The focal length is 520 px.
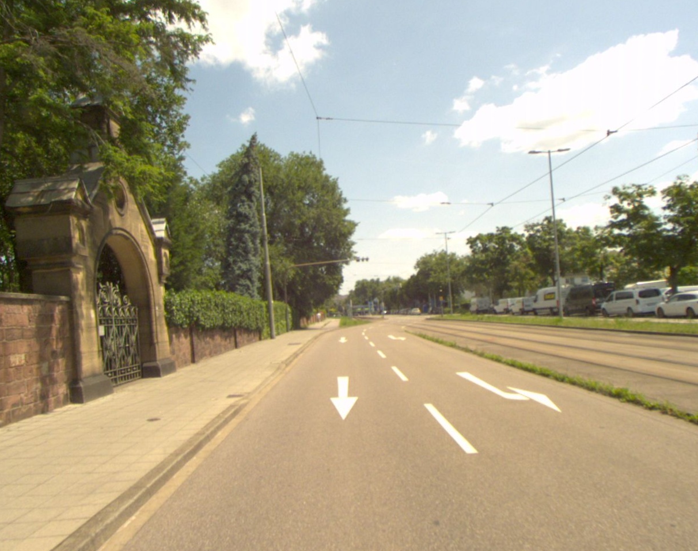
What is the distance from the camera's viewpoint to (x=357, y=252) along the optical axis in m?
51.3

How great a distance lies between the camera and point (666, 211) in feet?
128

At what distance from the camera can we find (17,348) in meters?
7.84

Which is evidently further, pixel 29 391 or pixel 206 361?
pixel 206 361

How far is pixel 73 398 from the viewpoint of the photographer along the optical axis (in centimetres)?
902

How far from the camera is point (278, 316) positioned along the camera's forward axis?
36785 millimetres

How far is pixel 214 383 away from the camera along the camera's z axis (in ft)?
40.7

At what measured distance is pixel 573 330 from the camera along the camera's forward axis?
968 inches

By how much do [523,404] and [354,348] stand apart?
45.3ft

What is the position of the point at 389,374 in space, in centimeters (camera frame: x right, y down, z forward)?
(97, 251, 1303)

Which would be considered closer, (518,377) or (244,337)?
(518,377)

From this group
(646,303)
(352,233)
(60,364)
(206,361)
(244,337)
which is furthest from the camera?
(352,233)

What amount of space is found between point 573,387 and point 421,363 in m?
5.77

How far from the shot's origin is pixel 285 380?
42.0ft

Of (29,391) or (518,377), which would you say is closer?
(29,391)

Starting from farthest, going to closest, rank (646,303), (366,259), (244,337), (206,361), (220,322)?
(366,259) > (646,303) > (244,337) > (220,322) > (206,361)

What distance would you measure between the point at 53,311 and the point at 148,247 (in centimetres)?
475

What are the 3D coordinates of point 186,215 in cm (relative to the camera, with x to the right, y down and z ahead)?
(-530, -190, 1702)

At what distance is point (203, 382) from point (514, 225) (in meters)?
67.5

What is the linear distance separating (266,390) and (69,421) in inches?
162

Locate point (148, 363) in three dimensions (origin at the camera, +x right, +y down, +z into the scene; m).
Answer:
(-5.17, 2.25, 13.18)

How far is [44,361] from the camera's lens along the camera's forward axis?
8457mm

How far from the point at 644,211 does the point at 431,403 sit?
3623 cm
